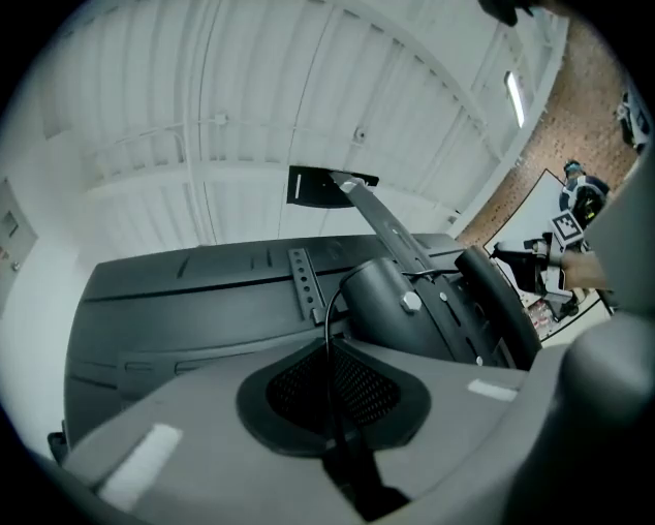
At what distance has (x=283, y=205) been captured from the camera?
1.562 m

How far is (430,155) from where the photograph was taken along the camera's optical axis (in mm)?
1576

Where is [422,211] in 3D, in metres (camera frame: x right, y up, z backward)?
(1.620, 0.878, -2.378)

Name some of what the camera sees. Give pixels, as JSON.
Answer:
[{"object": "cable", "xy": [326, 330]}]

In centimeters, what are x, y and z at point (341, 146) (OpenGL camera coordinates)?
(13.3, 108.7, -126.0)

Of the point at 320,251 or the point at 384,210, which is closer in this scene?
the point at 384,210

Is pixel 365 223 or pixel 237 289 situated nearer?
pixel 237 289

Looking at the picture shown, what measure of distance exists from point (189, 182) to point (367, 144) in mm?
1581

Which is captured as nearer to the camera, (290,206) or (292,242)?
(292,242)

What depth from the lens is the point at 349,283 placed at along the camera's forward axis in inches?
4.46

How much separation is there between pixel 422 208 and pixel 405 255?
2.712 meters

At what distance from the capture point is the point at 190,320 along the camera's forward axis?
0.508 ft

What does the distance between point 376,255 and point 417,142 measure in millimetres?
1973

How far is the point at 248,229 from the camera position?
1631 millimetres

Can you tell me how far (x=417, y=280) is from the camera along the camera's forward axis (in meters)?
0.175

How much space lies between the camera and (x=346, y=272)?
284 mm

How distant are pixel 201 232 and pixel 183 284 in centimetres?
166.6

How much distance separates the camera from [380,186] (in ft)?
5.389
